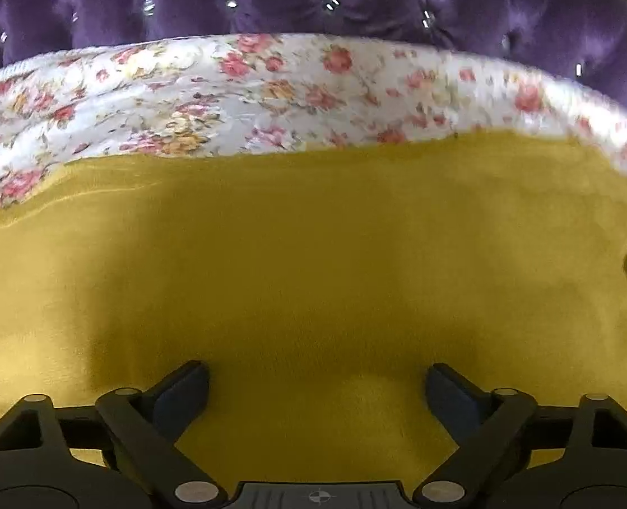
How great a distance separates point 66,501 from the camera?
0.168 feet

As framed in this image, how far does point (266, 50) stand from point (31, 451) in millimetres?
321

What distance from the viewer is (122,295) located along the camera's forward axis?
0.504 ft

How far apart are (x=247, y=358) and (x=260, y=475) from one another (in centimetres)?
4.2

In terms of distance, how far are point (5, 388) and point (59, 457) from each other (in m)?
0.089

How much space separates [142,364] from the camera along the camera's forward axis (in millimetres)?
137

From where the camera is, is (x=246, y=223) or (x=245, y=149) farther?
(x=245, y=149)

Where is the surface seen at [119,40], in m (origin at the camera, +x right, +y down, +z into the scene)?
(-0.205, -0.229, 0.367)

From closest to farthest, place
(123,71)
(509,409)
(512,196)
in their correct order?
(509,409)
(512,196)
(123,71)

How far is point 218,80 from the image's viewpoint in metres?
0.293

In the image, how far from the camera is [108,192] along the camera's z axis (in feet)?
0.622

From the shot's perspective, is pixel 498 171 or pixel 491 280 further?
pixel 498 171

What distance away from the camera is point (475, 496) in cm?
5.8

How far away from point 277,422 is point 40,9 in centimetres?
47.4

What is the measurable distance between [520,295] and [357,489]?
5.47 inches

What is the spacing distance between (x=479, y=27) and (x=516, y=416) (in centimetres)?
38.0

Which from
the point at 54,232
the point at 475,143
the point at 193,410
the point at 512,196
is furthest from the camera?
the point at 475,143

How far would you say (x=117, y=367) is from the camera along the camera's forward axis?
13.5 cm

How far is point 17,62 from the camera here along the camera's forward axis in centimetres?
34.9

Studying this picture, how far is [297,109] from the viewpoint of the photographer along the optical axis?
0.901 ft

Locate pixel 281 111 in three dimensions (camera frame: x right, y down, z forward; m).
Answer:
(-0.022, -0.096, 0.270)

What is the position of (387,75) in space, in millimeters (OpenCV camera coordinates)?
(59, -145, 314)
